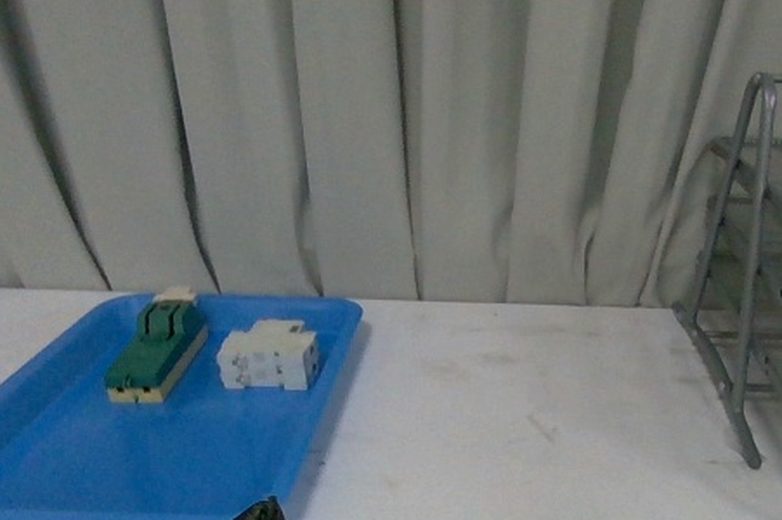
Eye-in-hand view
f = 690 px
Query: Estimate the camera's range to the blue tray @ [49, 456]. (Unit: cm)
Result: 52.5 cm
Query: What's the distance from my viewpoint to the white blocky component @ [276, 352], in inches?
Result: 23.4 in
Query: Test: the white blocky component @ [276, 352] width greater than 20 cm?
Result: no
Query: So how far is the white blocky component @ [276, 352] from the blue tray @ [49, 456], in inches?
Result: 7.4 in
